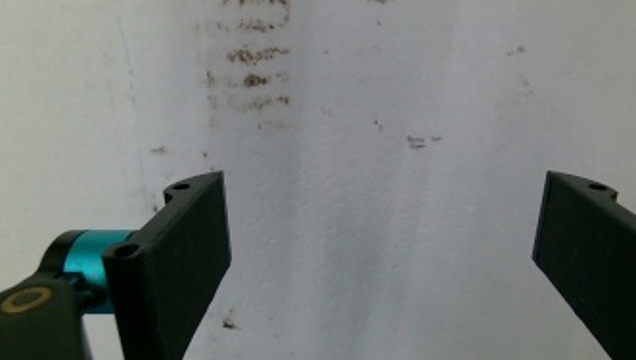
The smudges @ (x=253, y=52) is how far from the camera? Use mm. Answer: I'd say 193 mm.
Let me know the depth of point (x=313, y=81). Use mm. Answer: Maybe 193 mm.
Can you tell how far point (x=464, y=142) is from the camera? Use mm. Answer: About 192 mm from the camera.
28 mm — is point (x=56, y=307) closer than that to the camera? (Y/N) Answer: N.
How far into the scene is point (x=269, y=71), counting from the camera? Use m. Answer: Depth: 0.194 m.
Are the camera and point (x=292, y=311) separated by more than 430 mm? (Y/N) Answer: N.
